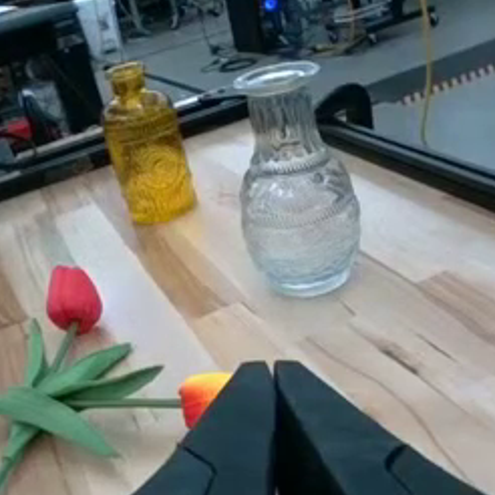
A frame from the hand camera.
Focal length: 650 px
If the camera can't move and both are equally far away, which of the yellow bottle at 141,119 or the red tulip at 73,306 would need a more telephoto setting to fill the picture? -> The red tulip
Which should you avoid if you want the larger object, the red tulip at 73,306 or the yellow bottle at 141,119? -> The red tulip
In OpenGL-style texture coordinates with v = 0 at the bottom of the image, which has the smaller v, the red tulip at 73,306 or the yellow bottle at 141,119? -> The red tulip
